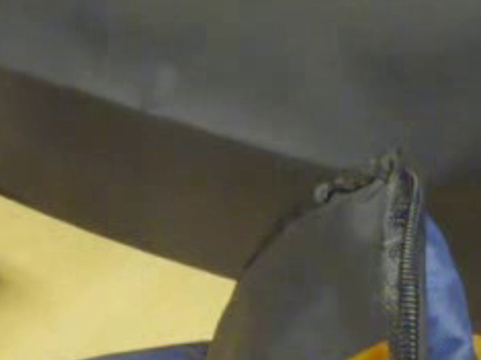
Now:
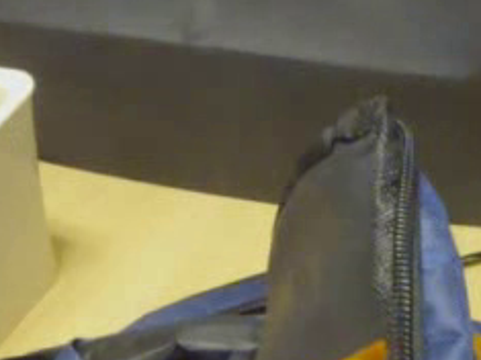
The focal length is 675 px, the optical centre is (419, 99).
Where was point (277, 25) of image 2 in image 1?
[233, 105]
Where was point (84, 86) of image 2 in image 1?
[49, 134]
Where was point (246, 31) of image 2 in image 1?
[203, 107]
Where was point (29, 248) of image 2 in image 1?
out of view
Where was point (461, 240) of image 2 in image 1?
hidden
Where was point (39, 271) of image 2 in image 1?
out of view
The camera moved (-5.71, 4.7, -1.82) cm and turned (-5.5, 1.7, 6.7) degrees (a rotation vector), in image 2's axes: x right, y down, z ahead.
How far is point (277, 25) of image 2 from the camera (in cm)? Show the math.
Same point in image 1: (233, 105)
Lens distortion: too large to triangulate
Depth ≈ 60.7 cm
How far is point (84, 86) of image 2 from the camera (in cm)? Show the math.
Same point in image 1: (49, 134)
Lens distortion: too large to triangulate
Depth ≈ 65.3 cm
